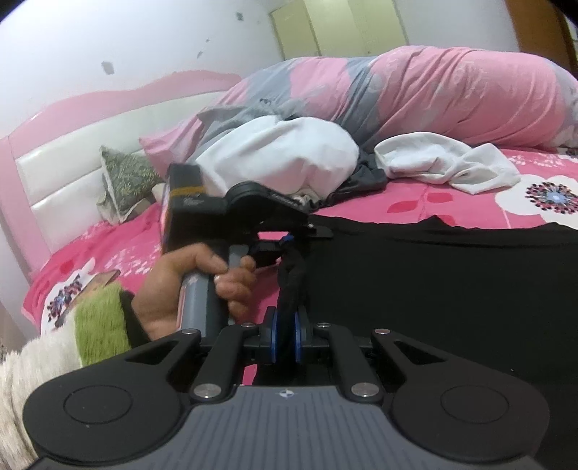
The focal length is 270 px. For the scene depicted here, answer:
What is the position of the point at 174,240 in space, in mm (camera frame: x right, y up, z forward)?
(-98, 7, 223)

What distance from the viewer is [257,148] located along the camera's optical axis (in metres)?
0.445

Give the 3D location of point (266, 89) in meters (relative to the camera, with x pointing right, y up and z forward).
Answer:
(-0.055, 0.413, 0.615)

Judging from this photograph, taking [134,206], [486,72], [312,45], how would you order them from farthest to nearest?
[312,45] > [134,206] > [486,72]

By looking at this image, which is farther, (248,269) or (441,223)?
(441,223)

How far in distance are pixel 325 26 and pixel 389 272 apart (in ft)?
7.299

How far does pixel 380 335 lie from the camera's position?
3.37 inches

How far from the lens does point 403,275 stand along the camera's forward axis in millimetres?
250

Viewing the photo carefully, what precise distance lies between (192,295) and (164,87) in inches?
53.02

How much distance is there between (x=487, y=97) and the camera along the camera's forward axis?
0.423 metres

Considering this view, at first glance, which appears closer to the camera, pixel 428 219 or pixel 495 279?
pixel 495 279

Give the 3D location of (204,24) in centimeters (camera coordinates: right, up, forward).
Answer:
(-53.3, 145.1, 123.6)

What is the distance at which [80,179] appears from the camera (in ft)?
2.531

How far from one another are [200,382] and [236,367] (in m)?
0.012

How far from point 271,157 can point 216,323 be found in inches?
12.72

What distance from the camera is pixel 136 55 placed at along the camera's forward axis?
3.042ft

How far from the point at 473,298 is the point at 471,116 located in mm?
537

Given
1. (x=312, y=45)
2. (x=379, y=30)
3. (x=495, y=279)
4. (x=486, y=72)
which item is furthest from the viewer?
(x=312, y=45)

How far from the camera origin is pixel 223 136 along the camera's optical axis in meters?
0.500

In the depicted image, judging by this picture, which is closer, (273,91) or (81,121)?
(273,91)

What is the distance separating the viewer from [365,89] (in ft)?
1.775

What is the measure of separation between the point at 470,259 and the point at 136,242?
2.107 ft

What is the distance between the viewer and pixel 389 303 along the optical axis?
22.5 centimetres
